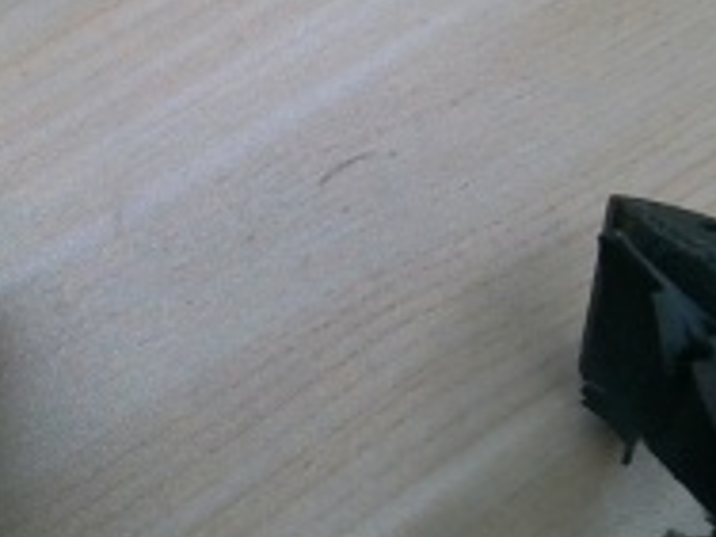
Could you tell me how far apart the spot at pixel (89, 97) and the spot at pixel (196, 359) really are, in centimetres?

4.3 centimetres

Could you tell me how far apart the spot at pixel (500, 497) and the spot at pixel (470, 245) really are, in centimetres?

3.2 centimetres

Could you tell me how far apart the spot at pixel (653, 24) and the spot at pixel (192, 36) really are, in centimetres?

7.1 centimetres

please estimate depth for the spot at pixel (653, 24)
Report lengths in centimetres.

13.6 centimetres

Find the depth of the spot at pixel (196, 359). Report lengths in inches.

4.0 inches

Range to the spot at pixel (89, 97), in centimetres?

11.4 centimetres

